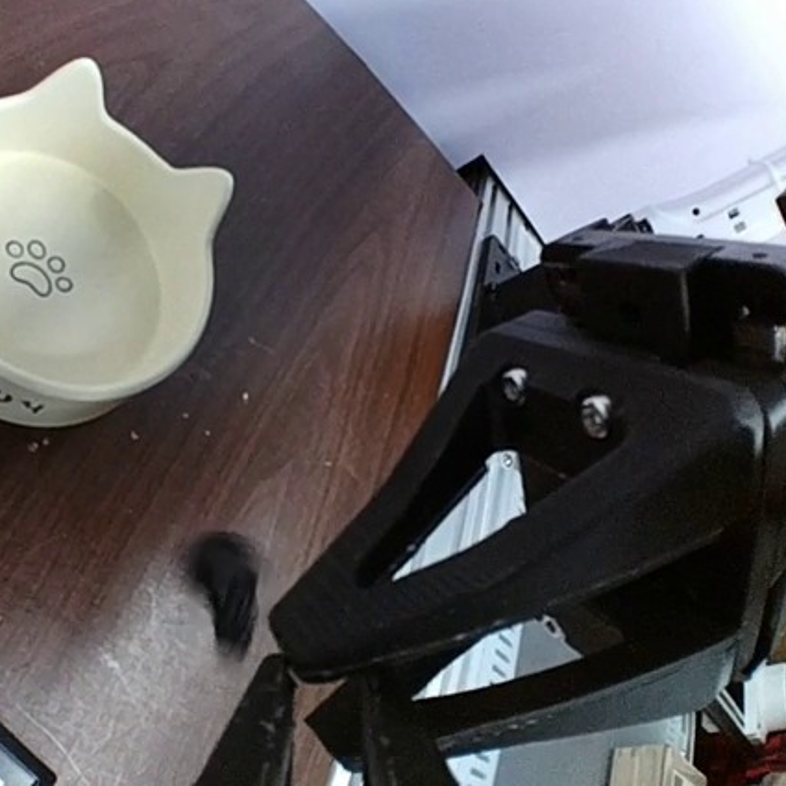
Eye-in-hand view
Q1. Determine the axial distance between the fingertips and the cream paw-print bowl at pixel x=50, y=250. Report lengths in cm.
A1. 16.4

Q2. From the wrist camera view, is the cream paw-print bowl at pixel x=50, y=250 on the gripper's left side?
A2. yep

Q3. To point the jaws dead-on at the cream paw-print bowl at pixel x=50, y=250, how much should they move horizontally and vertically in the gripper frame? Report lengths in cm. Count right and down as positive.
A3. [-11.2, -3.2]

